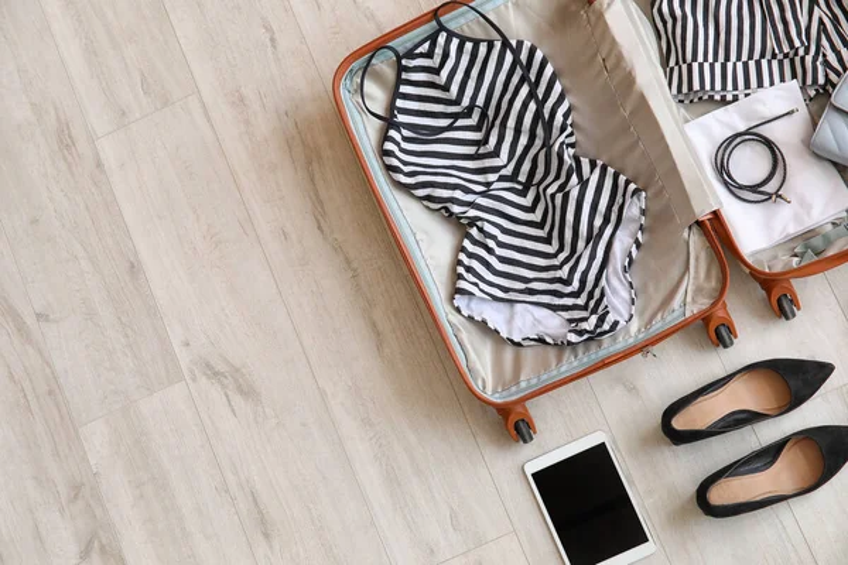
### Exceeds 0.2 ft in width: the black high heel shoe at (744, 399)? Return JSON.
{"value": true}

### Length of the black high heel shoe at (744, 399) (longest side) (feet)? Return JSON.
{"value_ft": 0.9}

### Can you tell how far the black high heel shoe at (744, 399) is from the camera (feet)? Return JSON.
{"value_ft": 5.8}

